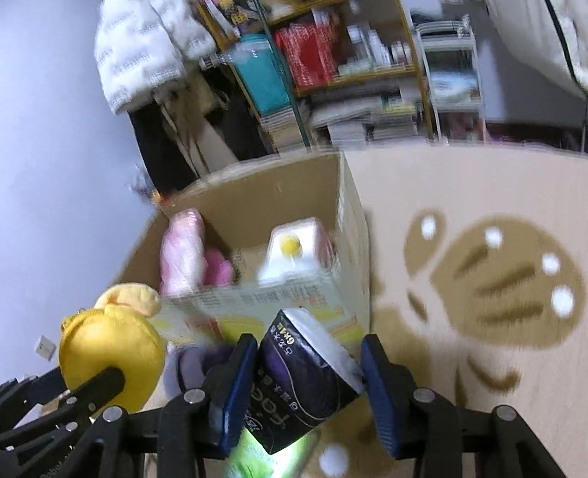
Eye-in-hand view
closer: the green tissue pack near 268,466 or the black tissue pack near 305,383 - the black tissue pack
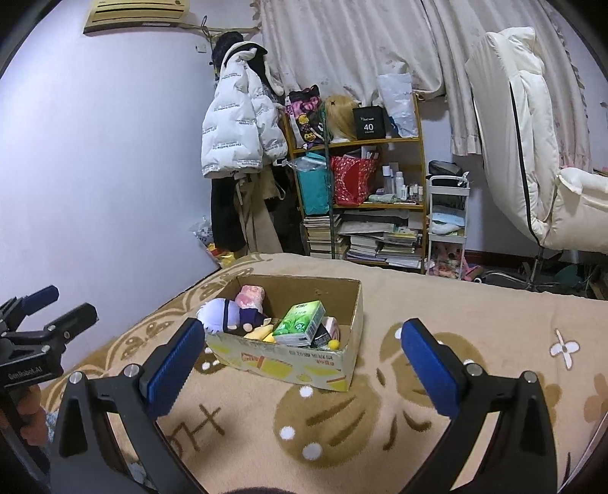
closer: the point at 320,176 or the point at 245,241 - the point at 320,176
